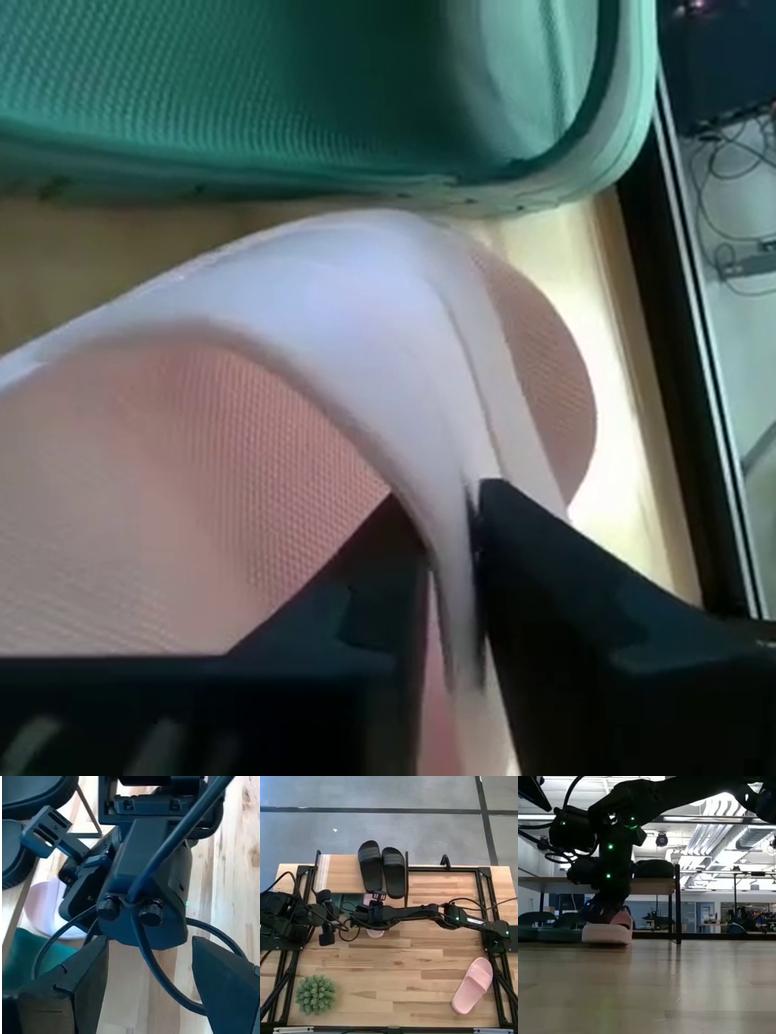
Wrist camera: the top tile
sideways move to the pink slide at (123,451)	left 5.4 centimetres
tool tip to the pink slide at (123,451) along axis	0.7 centimetres
